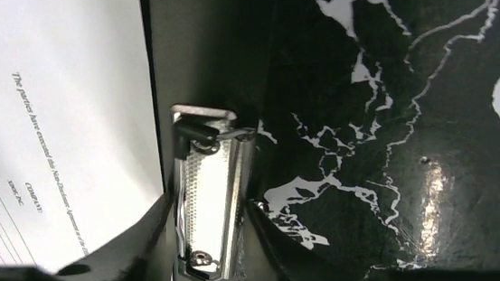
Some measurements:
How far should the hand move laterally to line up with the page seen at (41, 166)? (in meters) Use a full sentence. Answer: The lateral offset of the page seen at (41, 166) from the gripper fingertips is 0.073 meters left.
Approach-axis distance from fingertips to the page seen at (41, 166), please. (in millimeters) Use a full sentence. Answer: Along where the gripper points, the separation between its tips and the page seen at (41, 166) is 16 millimeters.
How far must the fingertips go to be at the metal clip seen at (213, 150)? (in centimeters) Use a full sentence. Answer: The gap from the gripper tips to the metal clip seen at (213, 150) is around 3.6 centimeters.
